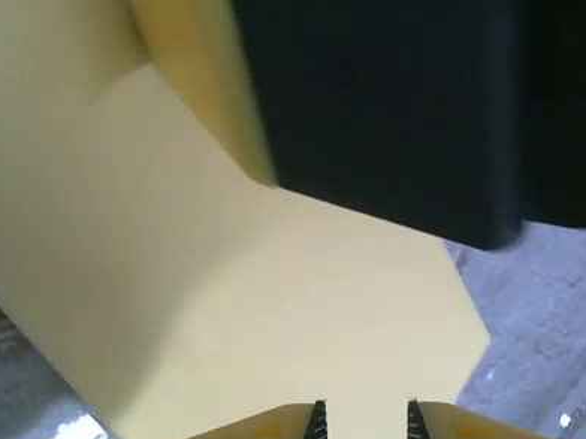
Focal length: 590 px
Tell me if the spot at pixel (120, 54) is farther away than the spot at pixel (307, 36).
1: Yes
2: No
-> 1
The spot at pixel (429, 220) vs the spot at pixel (93, 397), which is nearer the lens?
1: the spot at pixel (93, 397)
2: the spot at pixel (429, 220)
-> 2
I'd like the distance from the camera to the spot at pixel (163, 64).
1: 99 mm
2: 50 mm
-> 1
Measure the spot at pixel (163, 64) to the spot at pixel (429, 220), straight line.
1: 235 mm
2: 52 mm
3: 86 mm
4: 142 mm
-> 2
what is distance of the spot at pixel (488, 94) to the camera
1: 65 mm
2: 135 mm
3: 278 mm
-> 1
Tell me the distance between the camera and the spot at pixel (513, 20).
1: 62 mm
2: 34 mm
-> 1
Please estimate how far the spot at pixel (488, 94) lies from the spot at pixel (120, 54).
1: 139 mm
2: 67 mm
-> 2
